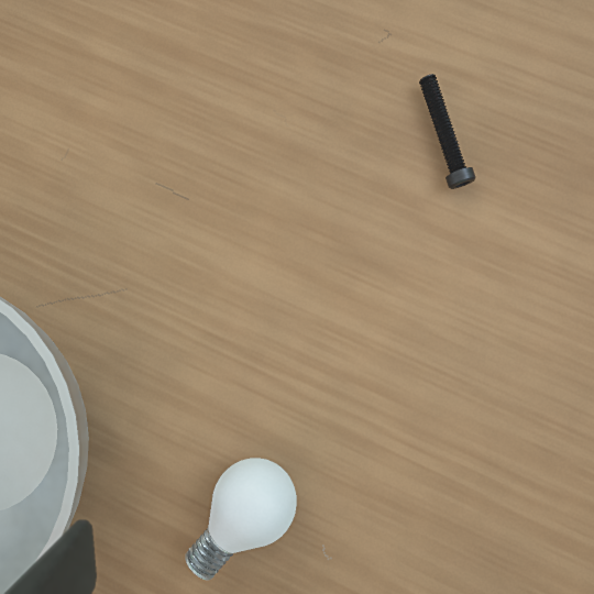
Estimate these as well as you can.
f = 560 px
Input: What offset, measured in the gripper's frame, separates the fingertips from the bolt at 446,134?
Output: Right by 3.7 centimetres, up by 8.0 centimetres, forward by 10.6 centimetres.
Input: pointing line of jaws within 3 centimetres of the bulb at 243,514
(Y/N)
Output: N.
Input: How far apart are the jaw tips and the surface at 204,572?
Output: 10.0 centimetres.
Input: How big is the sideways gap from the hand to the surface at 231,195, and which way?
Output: Left by 3.6 centimetres.
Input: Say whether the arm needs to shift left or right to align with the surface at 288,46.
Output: Left.
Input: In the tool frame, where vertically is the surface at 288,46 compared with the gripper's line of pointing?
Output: Up by 11.3 centimetres.
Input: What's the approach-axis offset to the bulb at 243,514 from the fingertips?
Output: 6.7 centimetres.
